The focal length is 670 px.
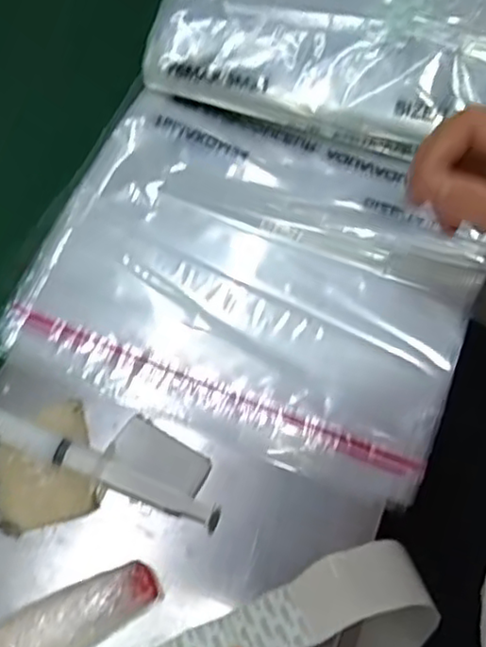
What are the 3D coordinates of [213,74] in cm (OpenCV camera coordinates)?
(-2.0, -16.7, 46.3)

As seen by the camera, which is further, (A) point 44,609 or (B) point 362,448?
(B) point 362,448

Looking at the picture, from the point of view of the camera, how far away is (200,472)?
0.382 metres

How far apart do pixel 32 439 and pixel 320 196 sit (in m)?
0.239

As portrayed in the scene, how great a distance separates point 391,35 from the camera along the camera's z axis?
0.451 metres

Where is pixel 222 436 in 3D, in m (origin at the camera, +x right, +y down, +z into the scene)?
(-0.013, 0.067, 0.389)

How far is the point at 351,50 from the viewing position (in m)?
0.452

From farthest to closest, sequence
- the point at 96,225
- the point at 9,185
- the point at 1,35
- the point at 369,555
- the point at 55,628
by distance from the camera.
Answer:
the point at 9,185
the point at 1,35
the point at 96,225
the point at 369,555
the point at 55,628

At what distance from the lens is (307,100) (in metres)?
0.459

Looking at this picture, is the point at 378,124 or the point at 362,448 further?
the point at 378,124

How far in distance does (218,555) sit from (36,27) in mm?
522

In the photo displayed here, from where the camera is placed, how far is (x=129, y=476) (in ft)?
1.199

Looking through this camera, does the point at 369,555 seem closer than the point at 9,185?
Yes

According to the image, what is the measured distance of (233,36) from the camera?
46.8cm

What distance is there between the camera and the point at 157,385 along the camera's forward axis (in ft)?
1.303

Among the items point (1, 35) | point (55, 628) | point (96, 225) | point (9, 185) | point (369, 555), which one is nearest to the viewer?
point (55, 628)

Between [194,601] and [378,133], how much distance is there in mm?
315

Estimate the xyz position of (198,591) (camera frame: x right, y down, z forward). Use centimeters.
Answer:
(-2.5, 14.7, 36.0)

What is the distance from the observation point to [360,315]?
16.58 inches

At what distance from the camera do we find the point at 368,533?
372 millimetres

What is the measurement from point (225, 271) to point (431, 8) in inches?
8.58

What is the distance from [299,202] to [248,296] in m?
0.075

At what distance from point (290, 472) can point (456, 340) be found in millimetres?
130
